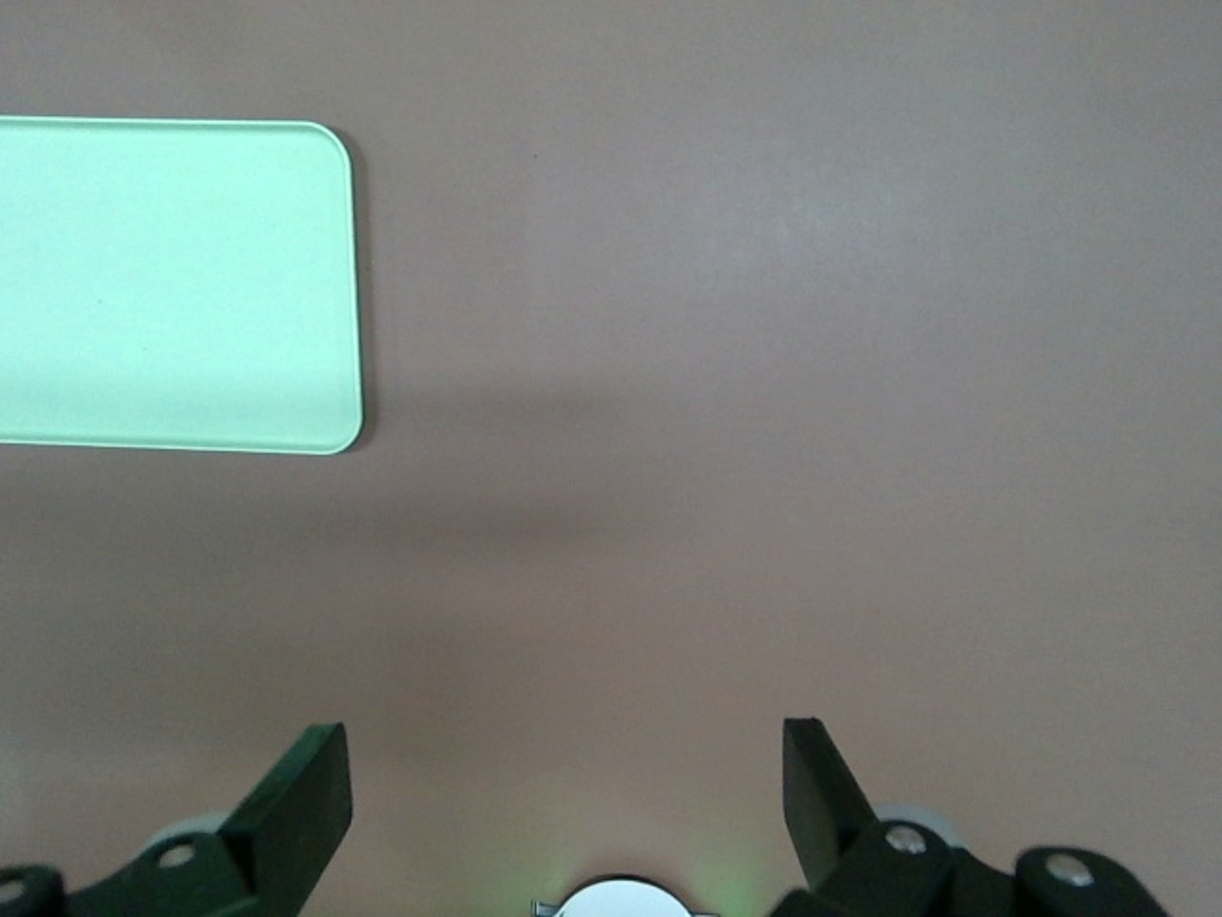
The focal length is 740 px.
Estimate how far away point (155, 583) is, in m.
0.68
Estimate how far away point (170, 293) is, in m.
0.61
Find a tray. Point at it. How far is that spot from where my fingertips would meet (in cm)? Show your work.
Where the fingertips would meet: pixel (566, 730), depth ~ 16.4 cm
Tray: pixel (180, 253), depth ~ 60.5 cm
Forward = object depth - fingertip depth = 60.5 - 16.4 = 44.1 cm
Right of the fingertips ~ -34.8 cm
Down from the fingertips ~ -23.2 cm
Total distance = sqrt(forward**2 + right**2 + down**2) = sqrt(44.1**2 + (-34.8)**2 + (-23.2)**2) = 60.8 cm
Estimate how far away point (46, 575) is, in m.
0.68
